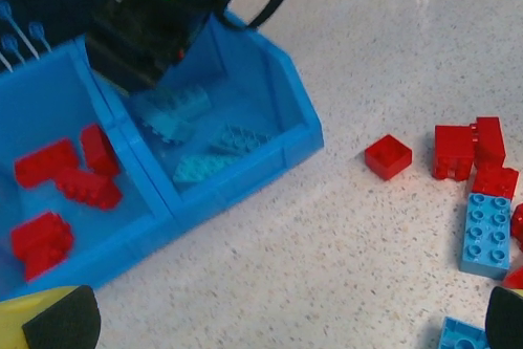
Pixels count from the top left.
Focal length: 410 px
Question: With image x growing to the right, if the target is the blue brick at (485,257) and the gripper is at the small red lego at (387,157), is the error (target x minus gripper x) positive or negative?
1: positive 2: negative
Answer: 1

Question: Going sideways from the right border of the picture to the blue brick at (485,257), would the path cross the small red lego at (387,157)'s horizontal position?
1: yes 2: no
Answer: 2

